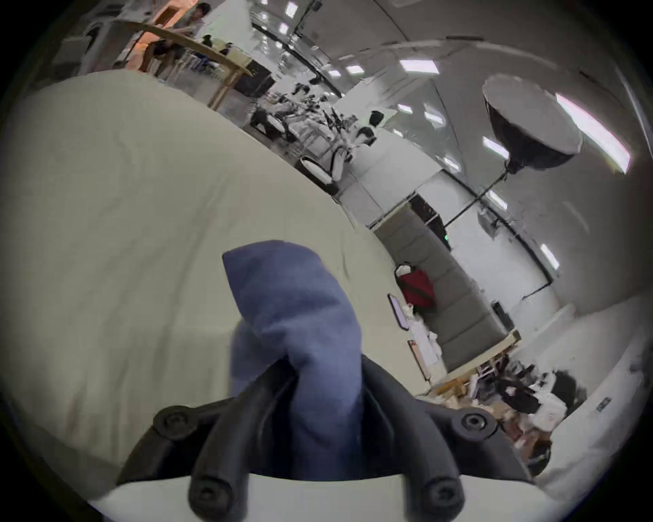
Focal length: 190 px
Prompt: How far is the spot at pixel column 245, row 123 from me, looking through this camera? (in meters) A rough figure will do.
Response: Roughly 2.71m.

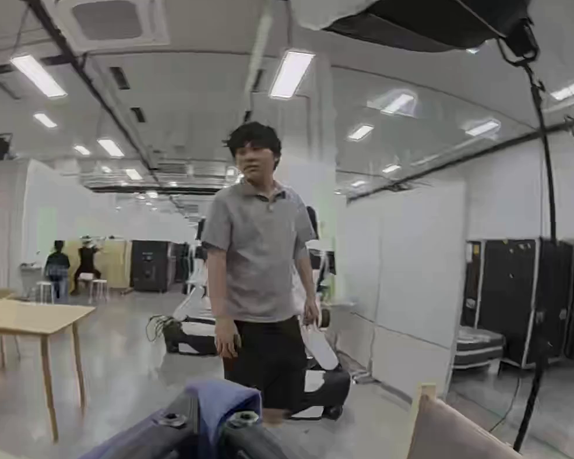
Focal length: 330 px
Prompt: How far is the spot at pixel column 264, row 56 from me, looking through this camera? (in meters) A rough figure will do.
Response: Roughly 6.00m.

